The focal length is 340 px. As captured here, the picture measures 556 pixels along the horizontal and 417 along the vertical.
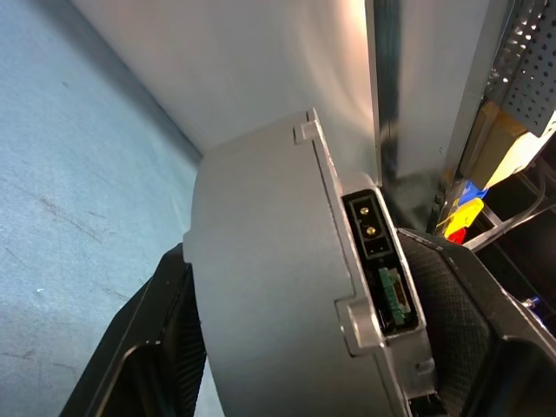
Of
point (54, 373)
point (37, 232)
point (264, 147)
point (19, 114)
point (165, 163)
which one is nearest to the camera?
point (264, 147)

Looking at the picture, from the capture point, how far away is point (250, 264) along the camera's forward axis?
69 millimetres

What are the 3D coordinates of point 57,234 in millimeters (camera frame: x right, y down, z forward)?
(-126, 14, 195)

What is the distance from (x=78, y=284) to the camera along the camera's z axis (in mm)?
190

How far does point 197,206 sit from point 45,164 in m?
0.192

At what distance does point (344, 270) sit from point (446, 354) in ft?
0.092

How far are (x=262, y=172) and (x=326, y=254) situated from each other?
25mm

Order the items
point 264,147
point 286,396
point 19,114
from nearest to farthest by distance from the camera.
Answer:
point 286,396 → point 264,147 → point 19,114

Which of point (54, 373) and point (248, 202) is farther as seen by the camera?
point (54, 373)

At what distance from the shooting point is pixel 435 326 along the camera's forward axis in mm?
73

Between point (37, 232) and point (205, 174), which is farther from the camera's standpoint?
point (37, 232)

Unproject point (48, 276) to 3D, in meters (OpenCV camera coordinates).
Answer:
(-0.117, 0.034, 0.173)

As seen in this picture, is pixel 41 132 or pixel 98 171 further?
pixel 98 171

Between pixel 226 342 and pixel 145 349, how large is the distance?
0.015m

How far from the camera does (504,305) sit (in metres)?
0.061

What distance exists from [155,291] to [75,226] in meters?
0.173

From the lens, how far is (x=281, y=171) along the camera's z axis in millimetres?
78

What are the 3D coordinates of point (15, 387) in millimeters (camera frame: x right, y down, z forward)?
(-102, 69, 131)

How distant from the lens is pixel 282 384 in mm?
63

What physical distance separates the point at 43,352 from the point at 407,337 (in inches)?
6.19

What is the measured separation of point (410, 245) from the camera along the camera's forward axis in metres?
0.085

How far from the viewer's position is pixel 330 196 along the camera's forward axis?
7.2 centimetres

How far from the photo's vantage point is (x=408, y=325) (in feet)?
0.223
